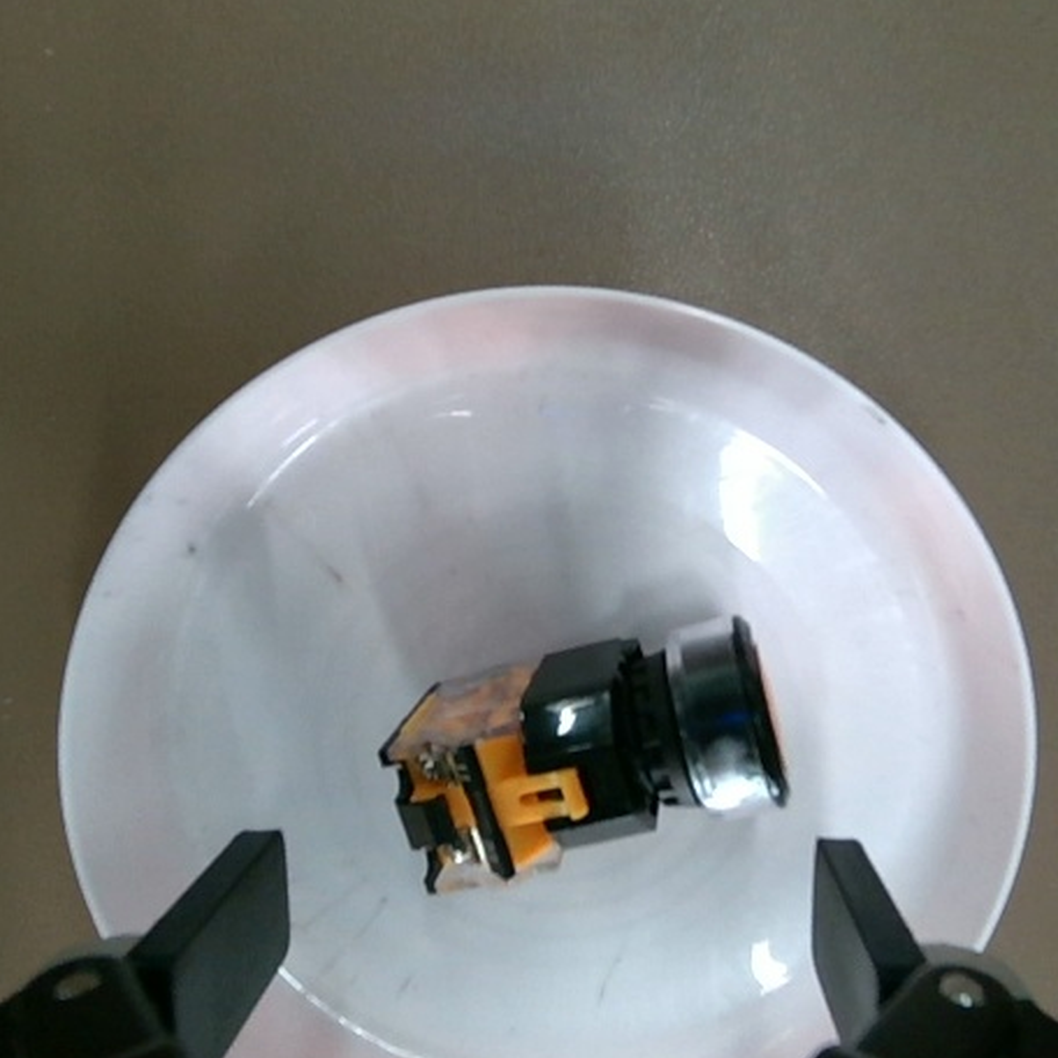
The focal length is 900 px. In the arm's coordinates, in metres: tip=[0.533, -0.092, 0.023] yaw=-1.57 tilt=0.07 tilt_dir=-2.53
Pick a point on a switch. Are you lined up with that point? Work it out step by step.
Switch: pixel (578, 757)
Spot straight below the gripper: (559, 859)
Offset right in the picture ≈ 0.004 m
Offset up in the picture ≈ 0.025 m
Picture right, in the arm's axes = (cos(yaw), sin(yaw)) = (cos(-1.57), sin(-1.57)) = (0.001, -1.000)
Picture up, in the arm's axes = (-sin(yaw), cos(yaw)) = (1.000, 0.001)
Move = offset right · picture right + offset up · picture up = 0.004 · (0.001, -1.000) + 0.025 · (1.000, 0.001) = (0.025, -0.004) m
Goal = tip + move = (0.533, -0.092) + (0.025, -0.004) = (0.558, -0.096) m
Length of the move = √(0.025² + (-0.004)²) = 0.025 m
Lined up (within 0.02 m)? 0.025 ≥ 0.02, so no
